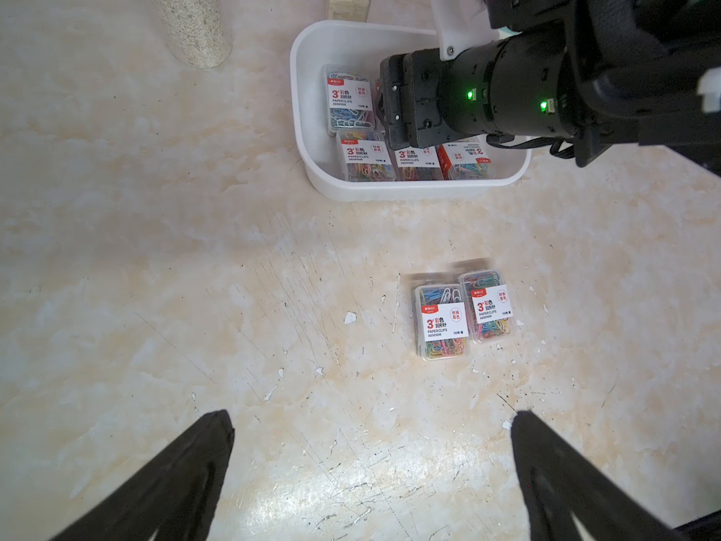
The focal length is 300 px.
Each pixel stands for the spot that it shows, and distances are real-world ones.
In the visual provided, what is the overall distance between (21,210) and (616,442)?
24.74 inches

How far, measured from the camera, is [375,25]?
0.964 ft

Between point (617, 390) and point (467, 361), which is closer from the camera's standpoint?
point (467, 361)

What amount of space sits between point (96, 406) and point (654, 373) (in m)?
0.584

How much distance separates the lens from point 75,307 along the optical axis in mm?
259

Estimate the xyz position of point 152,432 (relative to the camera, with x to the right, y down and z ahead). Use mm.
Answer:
(-174, 126, 257)

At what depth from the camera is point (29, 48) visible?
283 millimetres

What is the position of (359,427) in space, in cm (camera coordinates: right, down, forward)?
(-0.1, 13.9, 29.1)

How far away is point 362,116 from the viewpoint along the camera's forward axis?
31.7 cm

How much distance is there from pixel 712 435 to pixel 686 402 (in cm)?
4.7

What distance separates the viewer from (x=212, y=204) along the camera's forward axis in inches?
11.65

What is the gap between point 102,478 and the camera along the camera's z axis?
0.807 feet

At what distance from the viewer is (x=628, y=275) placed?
0.381 meters

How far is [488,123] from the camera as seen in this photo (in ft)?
0.662

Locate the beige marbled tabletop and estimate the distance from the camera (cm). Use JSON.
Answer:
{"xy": [116, 233], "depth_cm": 27.4}

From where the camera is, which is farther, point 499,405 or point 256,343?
point 499,405

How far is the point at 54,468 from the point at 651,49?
440 mm
